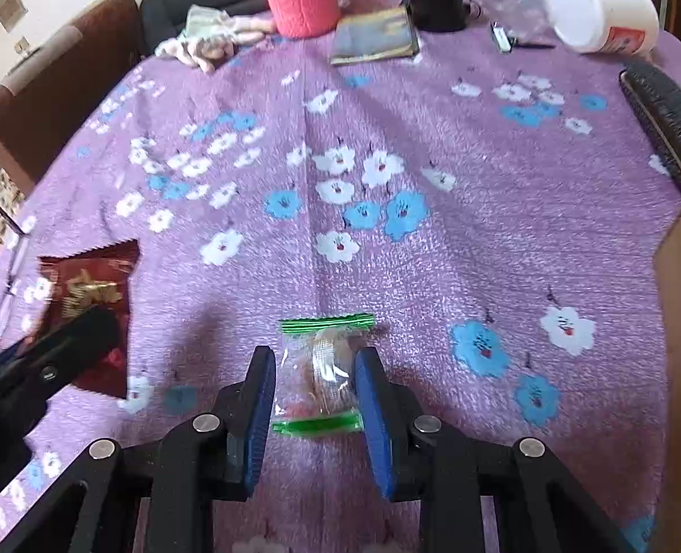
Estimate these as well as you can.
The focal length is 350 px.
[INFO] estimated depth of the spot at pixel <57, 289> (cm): 10.5
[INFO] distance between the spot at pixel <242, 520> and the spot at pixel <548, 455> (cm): 12.2
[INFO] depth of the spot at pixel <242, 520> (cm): 11.8
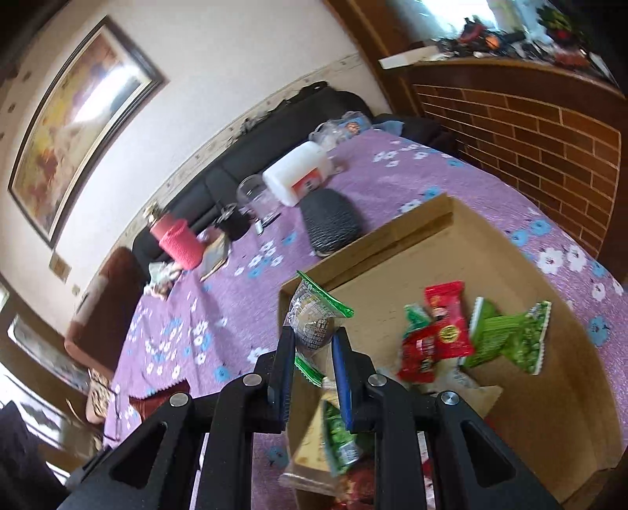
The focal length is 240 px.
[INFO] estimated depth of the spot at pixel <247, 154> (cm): 126.7
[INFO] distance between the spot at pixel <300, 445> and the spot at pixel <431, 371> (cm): 10.6
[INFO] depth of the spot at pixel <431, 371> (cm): 13.6
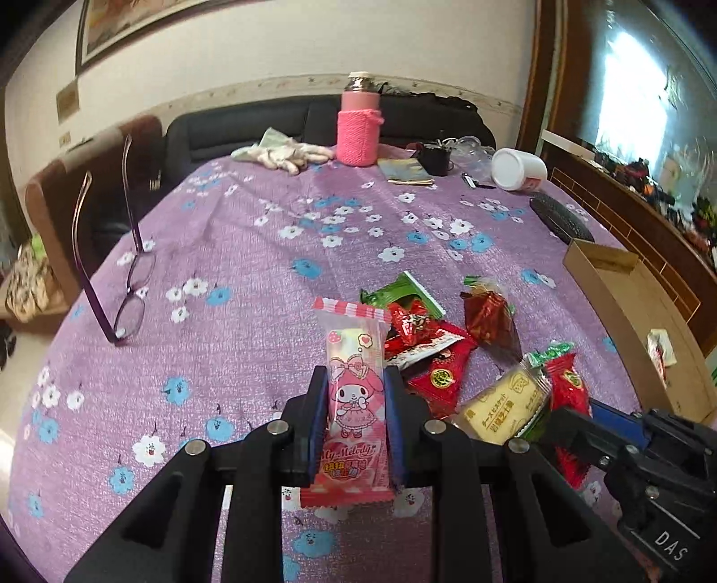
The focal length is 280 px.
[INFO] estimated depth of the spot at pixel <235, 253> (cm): 26.1
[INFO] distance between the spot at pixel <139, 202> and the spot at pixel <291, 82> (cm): 103.5
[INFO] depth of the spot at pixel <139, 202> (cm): 94.6
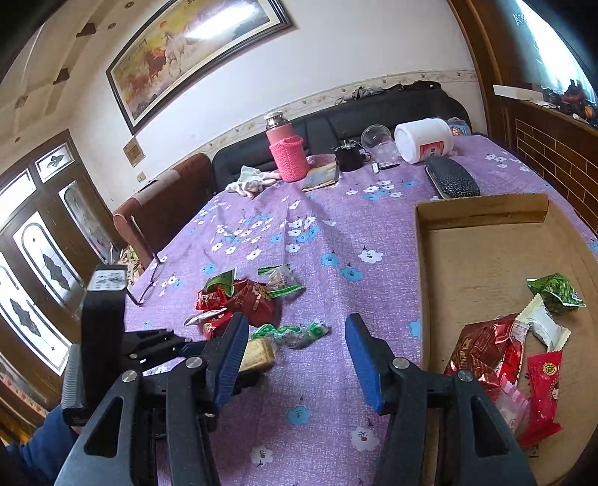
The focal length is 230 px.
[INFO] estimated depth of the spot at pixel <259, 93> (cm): 138.1
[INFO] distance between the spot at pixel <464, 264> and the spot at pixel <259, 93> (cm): 177.3
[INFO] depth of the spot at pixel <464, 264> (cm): 18.8
